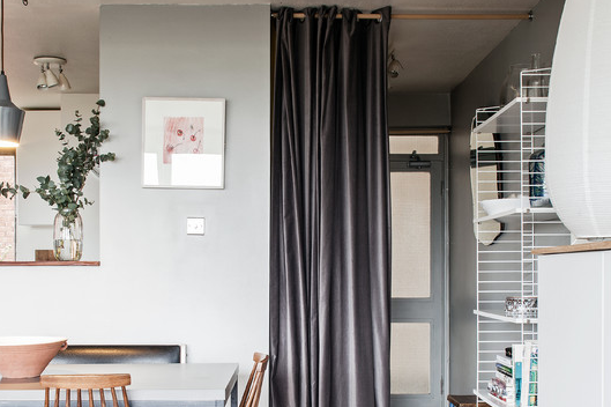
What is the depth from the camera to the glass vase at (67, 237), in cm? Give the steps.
Edges: (59, 213), (59, 261)
Actual span across the view ≈ 25.1 cm
Span in pixels = 261 − 213 = 48 px
Focal length ≈ 770 px
Distance from the camera = focal length × actual span ÷ span in pixels = 770 × 25.1 ÷ 48 = 402.6 cm
